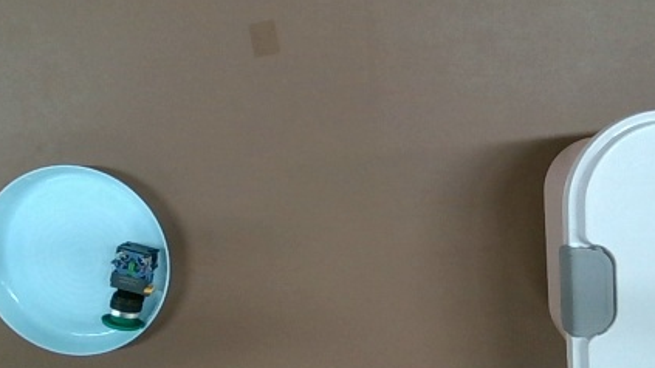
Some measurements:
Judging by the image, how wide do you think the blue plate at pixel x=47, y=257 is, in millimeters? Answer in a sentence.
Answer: I'd estimate 189 mm.
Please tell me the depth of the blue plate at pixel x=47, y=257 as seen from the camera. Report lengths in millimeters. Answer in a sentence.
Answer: The camera is 582 mm from the blue plate at pixel x=47, y=257.
